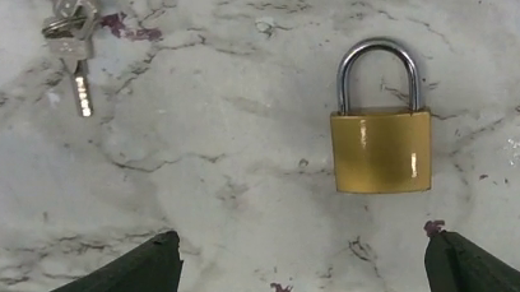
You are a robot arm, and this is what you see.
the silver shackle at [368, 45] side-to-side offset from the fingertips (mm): right by 21
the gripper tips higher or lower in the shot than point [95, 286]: higher
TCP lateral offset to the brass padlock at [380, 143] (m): right by 0.026
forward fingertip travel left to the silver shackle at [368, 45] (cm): 7.1
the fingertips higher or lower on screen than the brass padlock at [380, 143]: lower
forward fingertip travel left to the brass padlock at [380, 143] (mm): 46
